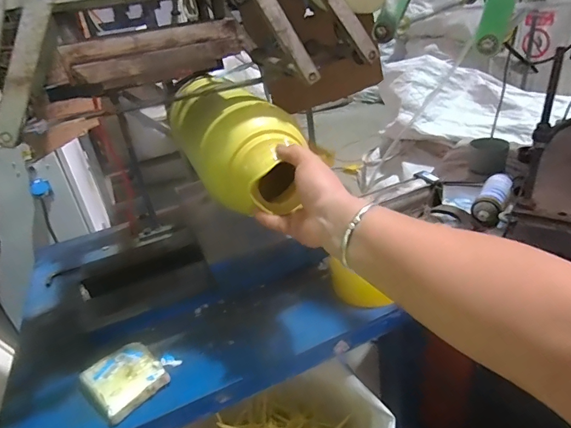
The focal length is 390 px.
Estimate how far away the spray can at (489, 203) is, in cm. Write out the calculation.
Edges: (506, 174), (480, 222)
Real size ≈ 13.2 cm
Size in pixels = √((506 − 480)² + (222 − 174)²) = 55 px
Depth = focal length × real size ÷ size in pixels = 390 × 13.2 ÷ 55 = 93.6 cm
